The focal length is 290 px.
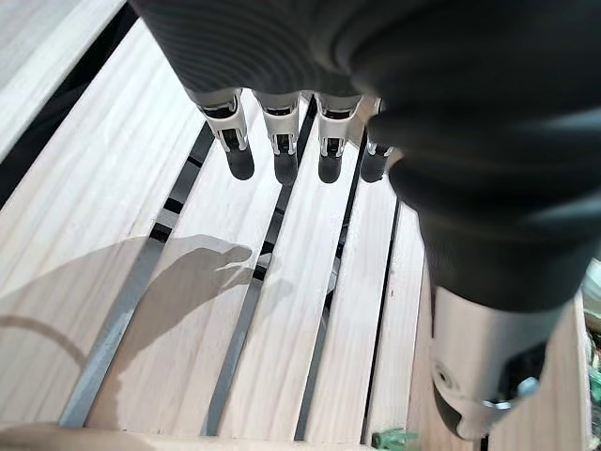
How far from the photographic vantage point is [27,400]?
13.5 centimetres

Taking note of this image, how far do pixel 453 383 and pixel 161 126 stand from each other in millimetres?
207

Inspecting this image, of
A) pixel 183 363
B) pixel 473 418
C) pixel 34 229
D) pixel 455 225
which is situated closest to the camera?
pixel 455 225

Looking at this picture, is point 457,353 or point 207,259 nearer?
point 457,353

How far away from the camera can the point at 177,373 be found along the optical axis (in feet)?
0.57

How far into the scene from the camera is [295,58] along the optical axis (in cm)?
6.5

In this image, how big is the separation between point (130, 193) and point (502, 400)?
0.643 ft

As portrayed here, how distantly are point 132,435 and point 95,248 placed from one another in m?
0.10

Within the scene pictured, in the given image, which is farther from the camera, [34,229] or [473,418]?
[34,229]

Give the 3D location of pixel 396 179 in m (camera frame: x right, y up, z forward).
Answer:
(0.019, 0.013, 0.062)

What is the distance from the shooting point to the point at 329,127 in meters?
0.14

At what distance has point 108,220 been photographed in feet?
0.54

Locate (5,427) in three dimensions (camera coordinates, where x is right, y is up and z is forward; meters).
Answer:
(-0.132, -0.081, 0.126)

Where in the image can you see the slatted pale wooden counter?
(189, 264)

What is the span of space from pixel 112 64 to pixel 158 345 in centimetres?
17.0

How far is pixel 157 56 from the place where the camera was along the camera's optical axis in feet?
0.64

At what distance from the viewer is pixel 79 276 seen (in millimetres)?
152

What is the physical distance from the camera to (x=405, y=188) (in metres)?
0.06
